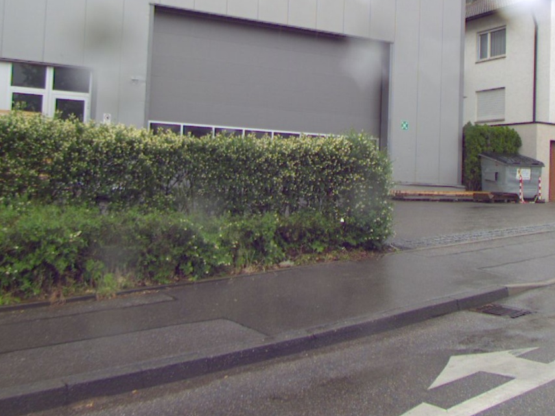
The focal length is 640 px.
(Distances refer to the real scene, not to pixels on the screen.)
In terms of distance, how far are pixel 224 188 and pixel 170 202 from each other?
2.29 feet

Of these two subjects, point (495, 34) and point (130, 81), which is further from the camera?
point (495, 34)

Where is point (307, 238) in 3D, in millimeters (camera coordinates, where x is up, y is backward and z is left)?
(-364, -8226, -365)

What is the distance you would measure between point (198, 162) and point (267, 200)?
3.48ft

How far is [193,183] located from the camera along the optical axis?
319 inches

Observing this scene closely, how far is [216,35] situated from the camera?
18512 millimetres

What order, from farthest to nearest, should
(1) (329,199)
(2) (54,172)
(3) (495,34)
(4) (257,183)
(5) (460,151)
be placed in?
(3) (495,34) → (5) (460,151) → (1) (329,199) → (4) (257,183) → (2) (54,172)

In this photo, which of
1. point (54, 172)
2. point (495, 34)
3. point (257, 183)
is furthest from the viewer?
point (495, 34)

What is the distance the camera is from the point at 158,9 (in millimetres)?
17666

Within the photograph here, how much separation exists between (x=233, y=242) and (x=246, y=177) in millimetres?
1096

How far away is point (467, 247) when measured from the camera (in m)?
9.75

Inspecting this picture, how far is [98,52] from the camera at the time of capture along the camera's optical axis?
16593mm

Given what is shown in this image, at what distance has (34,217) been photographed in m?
6.17

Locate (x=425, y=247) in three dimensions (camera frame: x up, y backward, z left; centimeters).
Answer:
(-55, -950, -213)

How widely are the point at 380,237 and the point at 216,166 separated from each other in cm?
255

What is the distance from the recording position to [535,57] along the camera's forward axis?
27154 mm

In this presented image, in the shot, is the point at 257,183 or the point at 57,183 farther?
the point at 257,183

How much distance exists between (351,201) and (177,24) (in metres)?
10.9

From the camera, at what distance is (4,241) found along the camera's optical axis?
5955mm

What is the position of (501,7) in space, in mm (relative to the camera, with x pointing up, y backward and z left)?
(8582, -28201, -9960)

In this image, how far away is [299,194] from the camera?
28.4 ft

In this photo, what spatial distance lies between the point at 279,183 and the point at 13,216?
3.33 m

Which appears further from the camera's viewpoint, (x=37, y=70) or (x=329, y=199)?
(x=37, y=70)
